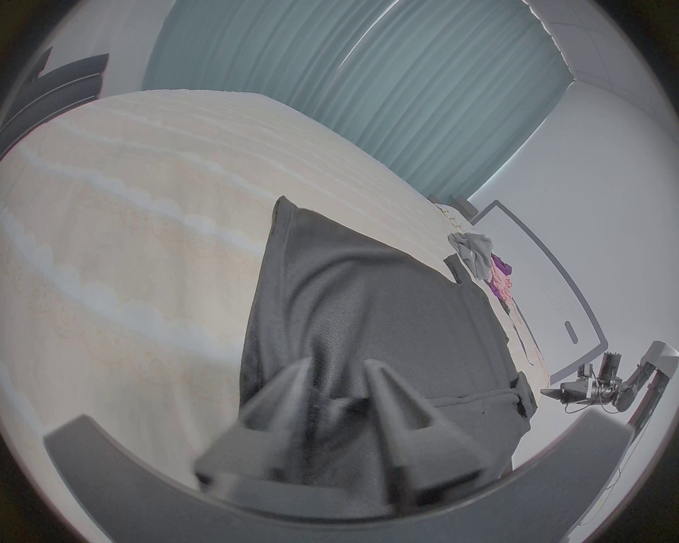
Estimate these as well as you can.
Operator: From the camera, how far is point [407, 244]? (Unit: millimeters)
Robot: Roughly 319 millimeters.
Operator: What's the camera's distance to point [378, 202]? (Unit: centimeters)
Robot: Estimated at 38.5 centimeters.
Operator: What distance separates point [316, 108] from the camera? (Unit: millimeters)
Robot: Somewhere near 1090 millimeters.
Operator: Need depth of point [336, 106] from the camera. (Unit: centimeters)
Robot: 108.9 centimeters, roughly.
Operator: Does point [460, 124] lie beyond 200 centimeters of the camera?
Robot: Nope
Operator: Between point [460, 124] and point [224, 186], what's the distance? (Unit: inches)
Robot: My estimate is 75.5 inches.
